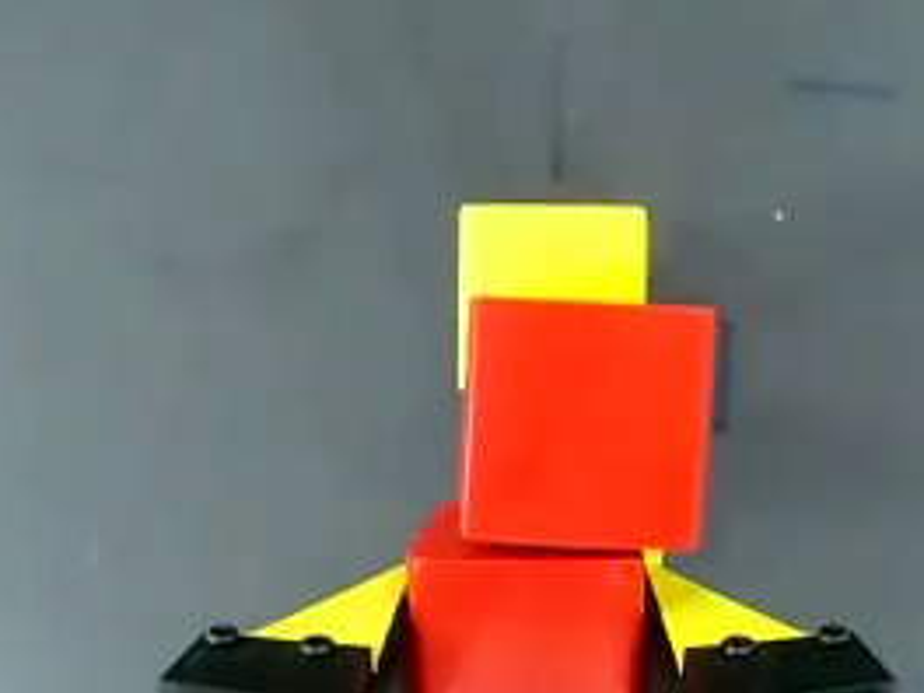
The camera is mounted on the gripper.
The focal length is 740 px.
distance from camera to the yellow cubes - 117 mm
the placed red cube width estimate - 28 mm
